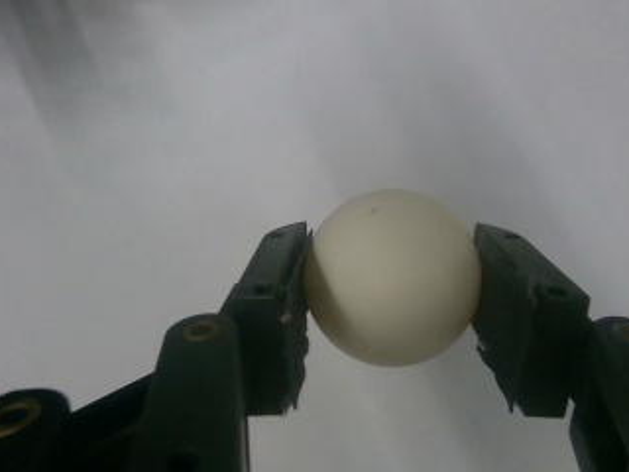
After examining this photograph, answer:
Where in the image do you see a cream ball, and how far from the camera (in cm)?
(390, 276), 7.2 cm

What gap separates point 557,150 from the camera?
8.79 inches

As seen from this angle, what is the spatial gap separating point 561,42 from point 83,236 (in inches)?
11.32

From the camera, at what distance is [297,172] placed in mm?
234

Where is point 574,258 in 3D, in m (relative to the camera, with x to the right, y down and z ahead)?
(0.137, 0.012, 0.214)

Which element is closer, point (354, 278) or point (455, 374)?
point (354, 278)

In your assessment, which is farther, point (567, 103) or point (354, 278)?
point (567, 103)

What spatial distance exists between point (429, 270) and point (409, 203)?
0.047 ft

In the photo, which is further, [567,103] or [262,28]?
[262,28]

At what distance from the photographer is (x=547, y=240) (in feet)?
0.71

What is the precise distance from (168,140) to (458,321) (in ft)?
0.69

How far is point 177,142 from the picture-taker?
243 millimetres

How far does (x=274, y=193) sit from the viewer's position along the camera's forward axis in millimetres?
233

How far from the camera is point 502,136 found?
22.7 centimetres

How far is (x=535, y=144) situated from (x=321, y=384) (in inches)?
6.77

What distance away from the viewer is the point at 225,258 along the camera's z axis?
9.08 inches

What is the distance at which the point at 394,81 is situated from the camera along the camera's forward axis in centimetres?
23.7

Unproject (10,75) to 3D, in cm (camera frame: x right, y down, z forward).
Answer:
(-17.4, -9.2, 25.8)
